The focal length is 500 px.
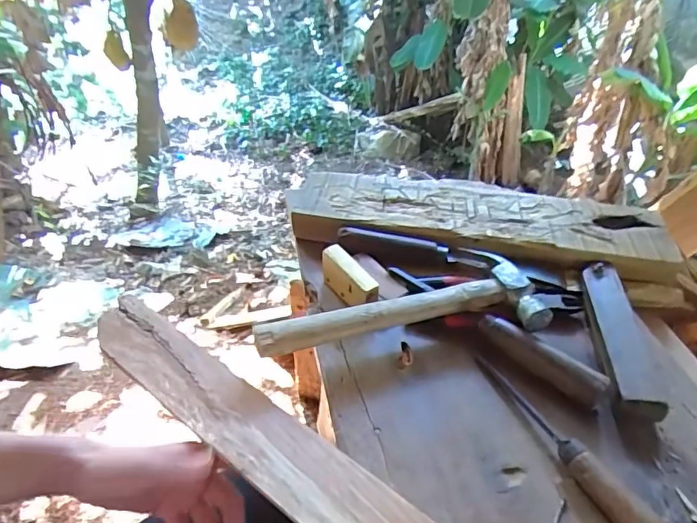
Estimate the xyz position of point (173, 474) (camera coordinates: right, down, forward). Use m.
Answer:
(-0.133, 0.161, 0.378)

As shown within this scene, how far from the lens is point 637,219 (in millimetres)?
625

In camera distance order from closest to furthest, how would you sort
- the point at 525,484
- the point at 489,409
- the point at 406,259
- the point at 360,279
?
1. the point at 525,484
2. the point at 489,409
3. the point at 360,279
4. the point at 406,259

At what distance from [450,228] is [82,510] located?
1.039m

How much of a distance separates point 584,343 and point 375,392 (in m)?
0.236

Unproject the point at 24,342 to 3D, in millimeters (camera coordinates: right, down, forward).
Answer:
(-1100, 275, 1696)

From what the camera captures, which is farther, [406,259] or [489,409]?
[406,259]

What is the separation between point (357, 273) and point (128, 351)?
0.237 m

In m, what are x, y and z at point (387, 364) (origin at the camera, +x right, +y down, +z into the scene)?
(0.039, 0.101, 0.490)

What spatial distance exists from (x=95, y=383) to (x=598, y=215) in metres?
1.421

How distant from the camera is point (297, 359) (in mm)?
1226

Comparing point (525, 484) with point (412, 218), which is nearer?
point (525, 484)

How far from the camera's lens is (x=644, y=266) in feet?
1.863

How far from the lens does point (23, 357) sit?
1.668 metres

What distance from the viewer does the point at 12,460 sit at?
1.285 feet

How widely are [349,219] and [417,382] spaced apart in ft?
0.728

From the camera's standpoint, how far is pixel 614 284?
55.2 centimetres

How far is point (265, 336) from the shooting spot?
1.473 feet

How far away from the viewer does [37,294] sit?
6.701 ft

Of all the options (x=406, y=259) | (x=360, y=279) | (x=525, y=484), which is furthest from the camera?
(x=406, y=259)

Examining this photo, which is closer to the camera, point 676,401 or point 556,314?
point 676,401

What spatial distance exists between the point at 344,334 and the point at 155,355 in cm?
18.1

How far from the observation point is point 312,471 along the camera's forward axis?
39.4cm
